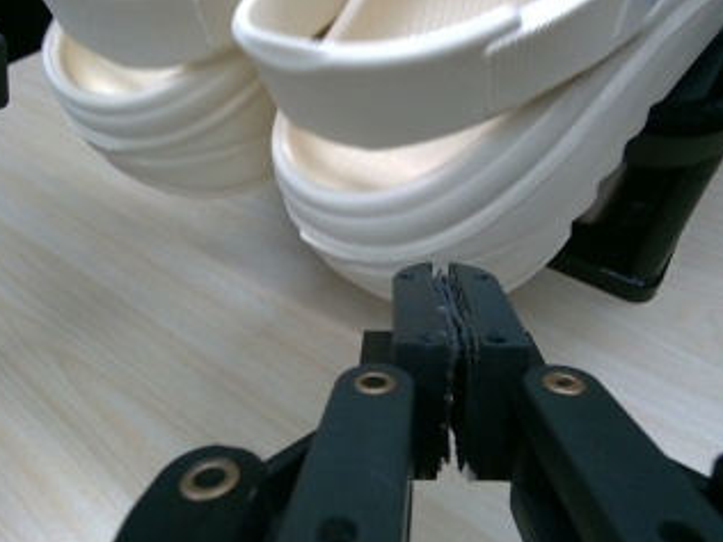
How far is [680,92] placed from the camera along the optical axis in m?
0.173

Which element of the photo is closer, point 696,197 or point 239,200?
point 696,197

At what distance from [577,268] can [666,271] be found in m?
0.043

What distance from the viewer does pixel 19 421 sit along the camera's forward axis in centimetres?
23.4

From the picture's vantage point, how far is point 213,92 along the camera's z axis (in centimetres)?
18.9

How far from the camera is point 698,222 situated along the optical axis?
279mm

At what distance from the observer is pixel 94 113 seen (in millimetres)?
191

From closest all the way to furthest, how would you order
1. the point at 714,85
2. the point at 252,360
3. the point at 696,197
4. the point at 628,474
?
the point at 628,474, the point at 714,85, the point at 696,197, the point at 252,360

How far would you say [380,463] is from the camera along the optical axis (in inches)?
2.23

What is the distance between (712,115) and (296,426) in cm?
20.4

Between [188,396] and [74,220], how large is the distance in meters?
0.160

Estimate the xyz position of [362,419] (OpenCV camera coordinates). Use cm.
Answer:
(0.0, 1.9, 6.4)

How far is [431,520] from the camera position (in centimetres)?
18.9

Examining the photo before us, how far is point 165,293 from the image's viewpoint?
277mm

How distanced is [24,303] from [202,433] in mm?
138

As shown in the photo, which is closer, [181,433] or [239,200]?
[181,433]

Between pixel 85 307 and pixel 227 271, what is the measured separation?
75 millimetres

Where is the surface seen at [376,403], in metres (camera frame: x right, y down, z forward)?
(0.002, 0.018, 0.068)

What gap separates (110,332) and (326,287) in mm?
111

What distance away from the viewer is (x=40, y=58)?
47.7 centimetres

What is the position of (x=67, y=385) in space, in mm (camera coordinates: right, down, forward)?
(-139, 54, 245)

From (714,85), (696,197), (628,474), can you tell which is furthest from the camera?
(696,197)

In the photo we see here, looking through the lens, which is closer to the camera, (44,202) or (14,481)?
(14,481)
